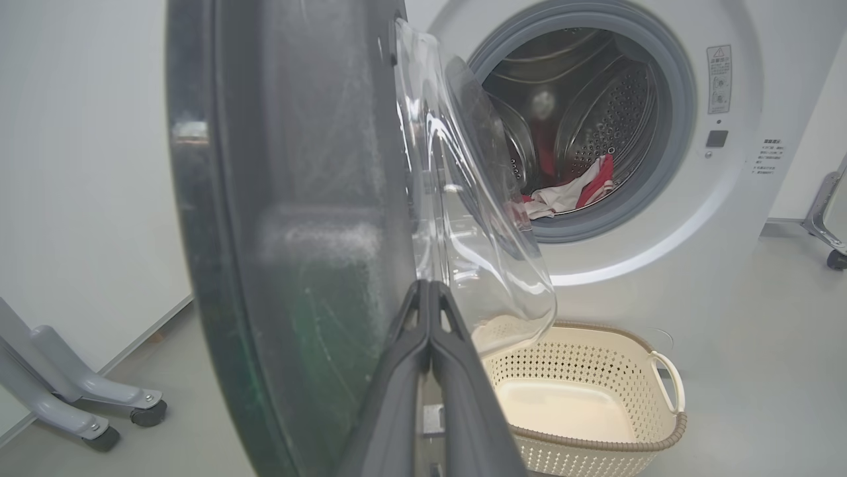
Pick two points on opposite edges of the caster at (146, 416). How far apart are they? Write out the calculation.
Actual size ~ 6.4 cm
Endpoints: (132, 421), (165, 410)
Size in pixels = sqrt((165 - 132)**2 + (421 - 410)**2) = 35 px
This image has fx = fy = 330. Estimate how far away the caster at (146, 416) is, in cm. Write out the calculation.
Depth = focal length * actual size / size in pixels = 330 * 6.4 / 35 = 60.3 cm
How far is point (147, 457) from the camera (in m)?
0.555
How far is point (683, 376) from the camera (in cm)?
57.6
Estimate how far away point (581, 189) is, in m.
0.560
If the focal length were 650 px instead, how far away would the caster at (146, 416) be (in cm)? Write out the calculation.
Depth = focal length * actual size / size in pixels = 650 * 6.4 / 35 = 118.9 cm
